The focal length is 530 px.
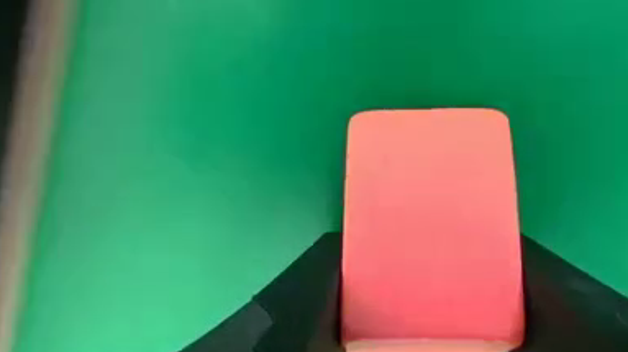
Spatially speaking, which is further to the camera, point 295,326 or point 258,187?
point 258,187

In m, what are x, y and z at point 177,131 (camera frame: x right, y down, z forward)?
(-0.026, -0.009, 0.109)

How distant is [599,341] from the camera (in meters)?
0.060

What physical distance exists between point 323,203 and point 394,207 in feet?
0.078

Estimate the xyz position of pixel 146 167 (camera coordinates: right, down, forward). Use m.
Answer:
(-0.034, -0.002, 0.114)

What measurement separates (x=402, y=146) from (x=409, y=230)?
15 mm

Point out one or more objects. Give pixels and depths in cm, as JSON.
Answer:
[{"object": "salmon-pink block", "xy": [428, 234], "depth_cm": 8.8}]

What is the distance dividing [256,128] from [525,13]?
0.179ft

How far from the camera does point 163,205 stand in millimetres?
117

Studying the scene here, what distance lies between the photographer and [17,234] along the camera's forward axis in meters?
0.123

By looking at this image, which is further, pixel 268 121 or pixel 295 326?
pixel 268 121

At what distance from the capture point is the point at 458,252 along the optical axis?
0.086 metres

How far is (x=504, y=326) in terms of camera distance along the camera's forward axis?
0.081 metres

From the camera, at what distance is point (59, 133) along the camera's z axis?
0.113 m

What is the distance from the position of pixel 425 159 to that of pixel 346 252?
2.1 cm

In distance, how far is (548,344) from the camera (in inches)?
2.88

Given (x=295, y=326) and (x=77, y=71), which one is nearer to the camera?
(x=295, y=326)

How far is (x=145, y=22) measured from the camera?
10.1 cm
